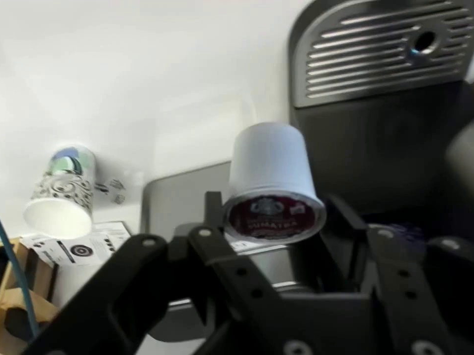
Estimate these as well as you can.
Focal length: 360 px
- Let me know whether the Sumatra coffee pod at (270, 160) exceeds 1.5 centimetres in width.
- yes
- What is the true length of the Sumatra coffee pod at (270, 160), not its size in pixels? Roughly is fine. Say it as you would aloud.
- six centimetres
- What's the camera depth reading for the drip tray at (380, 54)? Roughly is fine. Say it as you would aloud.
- thirty-nine centimetres
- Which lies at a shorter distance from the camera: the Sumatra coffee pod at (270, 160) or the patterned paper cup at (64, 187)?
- the Sumatra coffee pod
